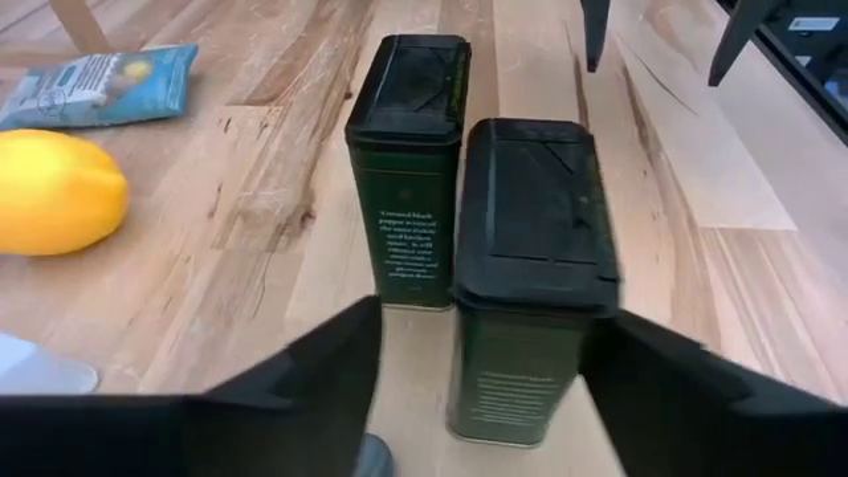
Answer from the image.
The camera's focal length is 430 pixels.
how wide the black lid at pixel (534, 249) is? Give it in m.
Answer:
The width across the black lid at pixel (534, 249) works out to 0.030m.
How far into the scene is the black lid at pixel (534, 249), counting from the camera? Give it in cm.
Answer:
The black lid at pixel (534, 249) lies at roughly 8.2cm from the camera.
